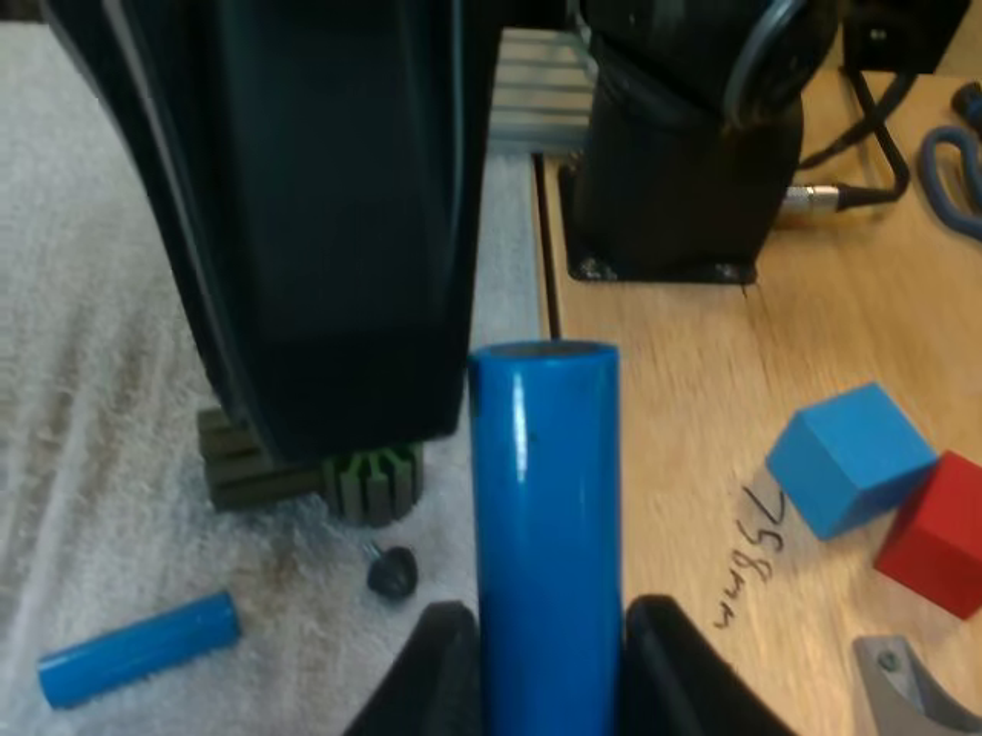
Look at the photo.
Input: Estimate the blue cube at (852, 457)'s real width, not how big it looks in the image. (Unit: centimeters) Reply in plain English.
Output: It's about 5.6 cm across.
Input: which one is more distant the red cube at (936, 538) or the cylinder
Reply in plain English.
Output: The red cube is the farther one.
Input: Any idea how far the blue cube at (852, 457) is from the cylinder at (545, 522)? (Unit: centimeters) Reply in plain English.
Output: About 30.0 cm, straight-line.
